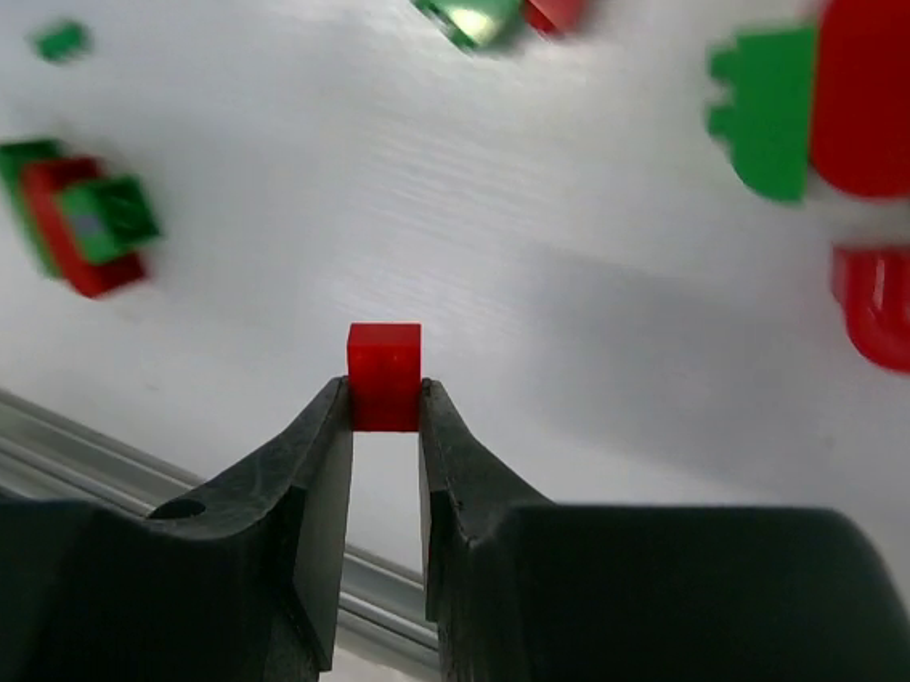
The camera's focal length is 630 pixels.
Query: Based on real dimensions, which is larger, the green brick near (109, 217) or the red lego near (384, 350)?
A: the green brick
B: the red lego
Result: A
Query: Pick the red lego near (384, 350) as your reference: is the green brick near (109, 217) to the left or to the right in the frame?
A: right
B: left
Result: B
Query: To reach the red lego near (384, 350), does the green lego near (769, 68) need to go left or right, judging by the image?
A: right
B: left
Result: B
Query: The green brick near (109, 217) doesn't move, so does the red lego near (384, 350) have to travel farther from the camera or closer to the camera to get to it?
A: farther
B: closer
Result: A
Query: If the robot picked up the green lego near (769, 68) and carried it to the green brick near (109, 217), would that object end up farther from the camera or closer to it than where it started?
A: farther
B: closer
Result: A
